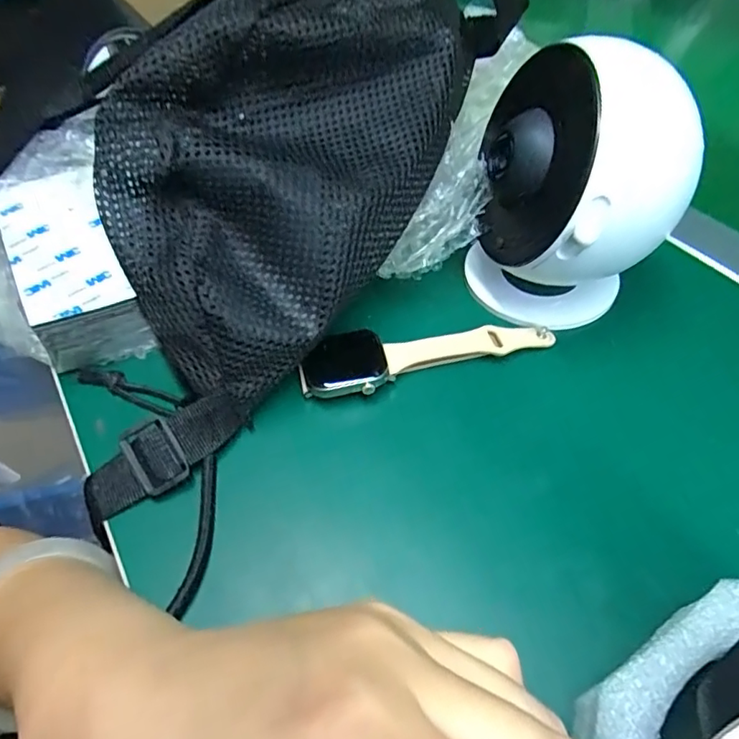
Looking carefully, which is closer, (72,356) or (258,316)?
(258,316)

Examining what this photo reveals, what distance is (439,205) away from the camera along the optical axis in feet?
0.959

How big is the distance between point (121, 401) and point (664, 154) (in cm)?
27.1

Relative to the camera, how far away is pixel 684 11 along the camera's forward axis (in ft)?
2.220

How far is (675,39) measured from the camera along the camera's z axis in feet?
2.328

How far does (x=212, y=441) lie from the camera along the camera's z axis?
239 millimetres

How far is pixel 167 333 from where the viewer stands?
0.745ft

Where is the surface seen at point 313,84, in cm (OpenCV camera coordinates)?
(-2.6, -13.2, 25.0)

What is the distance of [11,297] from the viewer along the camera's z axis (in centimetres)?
28.5

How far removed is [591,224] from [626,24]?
76.6cm

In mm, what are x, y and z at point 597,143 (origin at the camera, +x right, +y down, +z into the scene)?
(89, -88, 210)

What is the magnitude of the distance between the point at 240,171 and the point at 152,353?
121 mm

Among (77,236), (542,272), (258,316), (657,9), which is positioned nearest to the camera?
(258,316)

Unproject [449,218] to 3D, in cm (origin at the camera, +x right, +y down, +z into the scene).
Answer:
(4.2, -8.0, 28.4)

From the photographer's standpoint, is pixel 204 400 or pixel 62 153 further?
pixel 62 153

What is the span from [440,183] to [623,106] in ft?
0.340

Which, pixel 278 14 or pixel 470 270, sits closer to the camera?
pixel 278 14

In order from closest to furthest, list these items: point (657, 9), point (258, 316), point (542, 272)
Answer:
point (258, 316) → point (542, 272) → point (657, 9)

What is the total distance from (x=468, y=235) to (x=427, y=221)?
0.025m

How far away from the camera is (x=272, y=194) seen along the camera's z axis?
0.222 m

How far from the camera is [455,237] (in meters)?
0.280

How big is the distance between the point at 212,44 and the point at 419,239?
0.425ft

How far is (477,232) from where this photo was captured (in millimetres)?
281
